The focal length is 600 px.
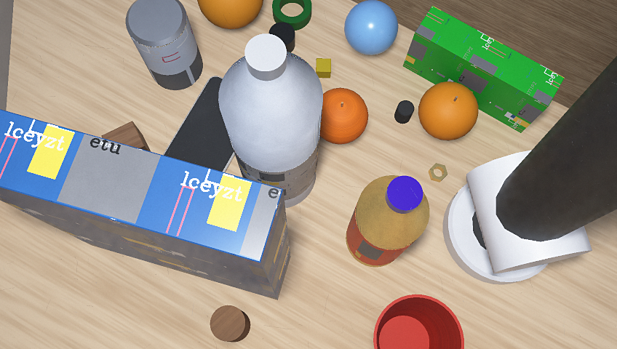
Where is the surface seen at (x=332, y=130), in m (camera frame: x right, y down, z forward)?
(0.027, -0.051, 0.695)

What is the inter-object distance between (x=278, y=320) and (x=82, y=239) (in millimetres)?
233

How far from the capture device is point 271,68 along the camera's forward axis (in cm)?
42.9

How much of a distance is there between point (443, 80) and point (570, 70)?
109.2 centimetres

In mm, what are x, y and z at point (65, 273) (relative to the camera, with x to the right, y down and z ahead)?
(-280, 113, 695)

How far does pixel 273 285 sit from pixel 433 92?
0.996 feet

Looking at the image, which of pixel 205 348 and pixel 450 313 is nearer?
pixel 450 313

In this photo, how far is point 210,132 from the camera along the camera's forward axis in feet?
2.415

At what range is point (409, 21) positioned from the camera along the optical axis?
5.597 feet

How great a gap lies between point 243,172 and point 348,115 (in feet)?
0.471

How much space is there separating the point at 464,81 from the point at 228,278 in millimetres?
362

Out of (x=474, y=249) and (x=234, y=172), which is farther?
(x=234, y=172)

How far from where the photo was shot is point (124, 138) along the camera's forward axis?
689mm

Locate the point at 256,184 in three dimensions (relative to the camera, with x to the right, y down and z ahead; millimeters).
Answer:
(-35, 7, 403)

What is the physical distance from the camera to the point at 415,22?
1.705 m

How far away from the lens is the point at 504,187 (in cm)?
55.7

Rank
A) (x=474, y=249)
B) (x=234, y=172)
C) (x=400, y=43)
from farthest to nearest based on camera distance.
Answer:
(x=400, y=43)
(x=234, y=172)
(x=474, y=249)

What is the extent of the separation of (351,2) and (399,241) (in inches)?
14.94

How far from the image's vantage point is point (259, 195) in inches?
15.80

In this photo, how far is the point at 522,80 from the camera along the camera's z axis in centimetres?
67.3

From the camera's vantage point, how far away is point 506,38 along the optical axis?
169.5 cm

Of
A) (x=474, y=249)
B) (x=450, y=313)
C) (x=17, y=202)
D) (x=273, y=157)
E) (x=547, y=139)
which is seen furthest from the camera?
(x=474, y=249)

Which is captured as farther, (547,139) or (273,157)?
(273,157)
